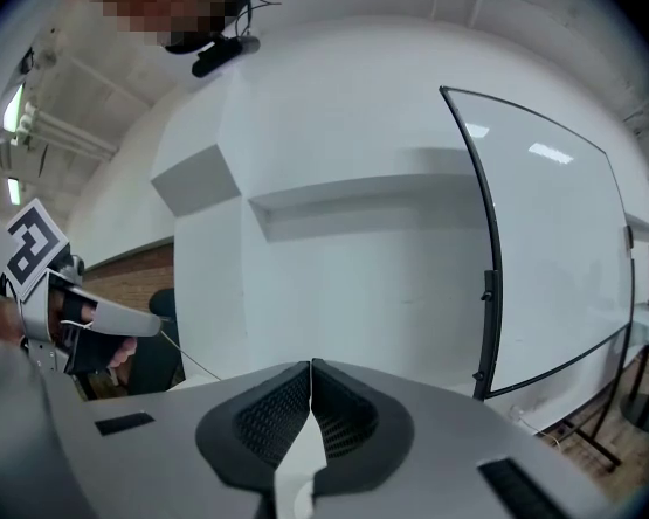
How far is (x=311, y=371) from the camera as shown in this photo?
3.70 inches

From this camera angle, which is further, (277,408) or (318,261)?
(318,261)

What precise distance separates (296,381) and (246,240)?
0.589 m

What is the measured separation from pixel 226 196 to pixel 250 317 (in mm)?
453

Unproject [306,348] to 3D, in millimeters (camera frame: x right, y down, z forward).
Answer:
(-68, 365, 666)

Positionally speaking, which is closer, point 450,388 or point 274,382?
point 274,382

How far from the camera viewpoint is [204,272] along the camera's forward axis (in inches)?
22.85

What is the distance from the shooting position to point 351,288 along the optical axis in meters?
0.661

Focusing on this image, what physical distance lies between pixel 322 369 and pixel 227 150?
678 mm

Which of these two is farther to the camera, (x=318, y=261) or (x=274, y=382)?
(x=318, y=261)

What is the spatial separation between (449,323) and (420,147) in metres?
0.636

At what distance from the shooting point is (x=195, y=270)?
588 mm

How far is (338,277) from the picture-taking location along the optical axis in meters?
0.671

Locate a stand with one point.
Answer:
(540,253)

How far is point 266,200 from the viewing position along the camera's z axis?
636 millimetres

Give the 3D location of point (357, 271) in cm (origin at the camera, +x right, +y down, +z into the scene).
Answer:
(12.4, 4.6, 66.3)

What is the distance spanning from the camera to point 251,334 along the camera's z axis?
56.7cm

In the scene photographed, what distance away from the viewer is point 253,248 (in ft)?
2.060
